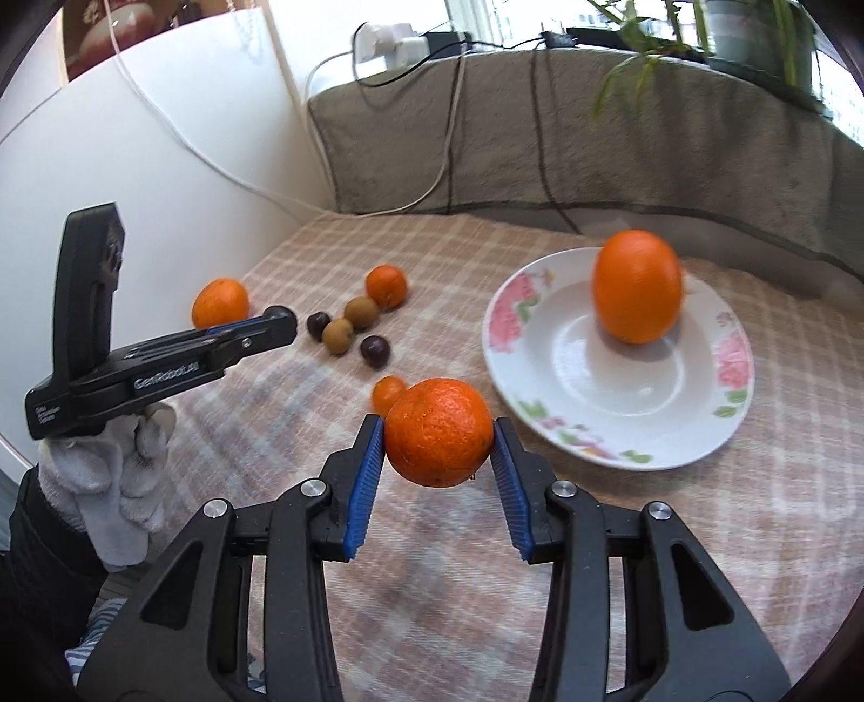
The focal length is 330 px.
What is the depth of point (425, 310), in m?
0.274
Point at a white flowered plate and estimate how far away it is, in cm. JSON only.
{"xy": [658, 405], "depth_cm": 16.3}
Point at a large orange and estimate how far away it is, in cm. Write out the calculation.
Pixel: (439, 425)
Opposite edges: (384, 433), (493, 433)
Apparent span = 493 − 384 = 109 px
Actual span ≈ 3.7 cm
Distance = focal length × actual span ÷ apparent span = 330 × 3.7 ÷ 109 = 11.2 cm
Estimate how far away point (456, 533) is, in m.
0.147
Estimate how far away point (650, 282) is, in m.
0.162
